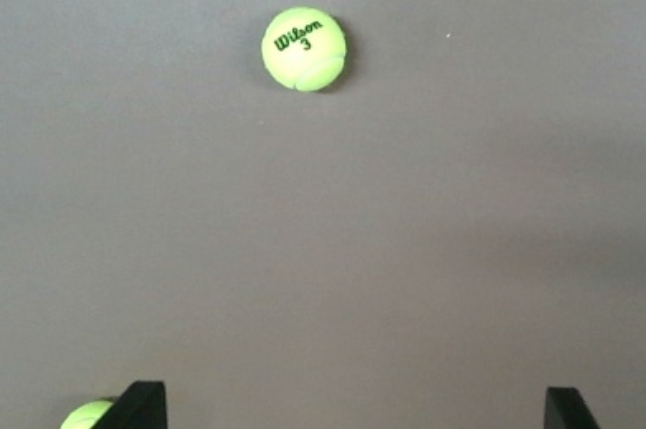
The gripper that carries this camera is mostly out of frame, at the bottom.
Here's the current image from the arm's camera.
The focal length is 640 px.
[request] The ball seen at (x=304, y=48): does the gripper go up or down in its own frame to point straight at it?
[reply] Go up.
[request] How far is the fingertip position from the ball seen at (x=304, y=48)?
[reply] About 387 millimetres from the ball seen at (x=304, y=48).
